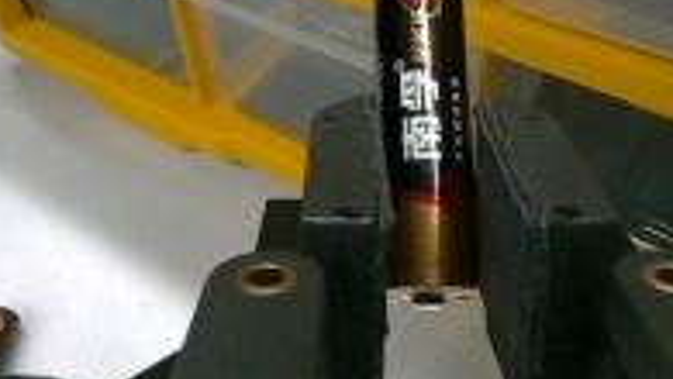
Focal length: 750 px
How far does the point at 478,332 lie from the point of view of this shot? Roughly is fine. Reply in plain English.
The point at 478,332 sits 26 centimeters from the camera.

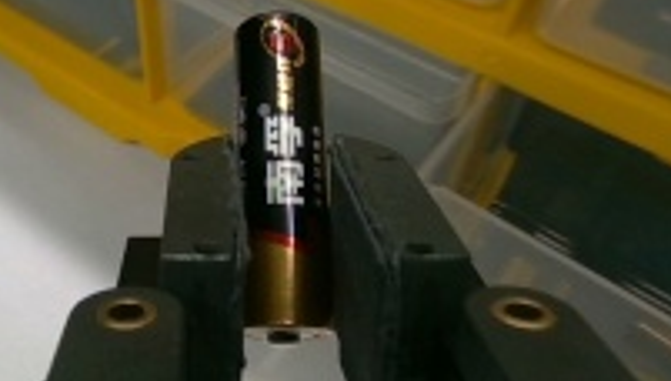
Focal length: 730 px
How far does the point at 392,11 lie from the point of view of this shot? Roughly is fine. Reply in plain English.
The point at 392,11 sits 19 centimeters from the camera.

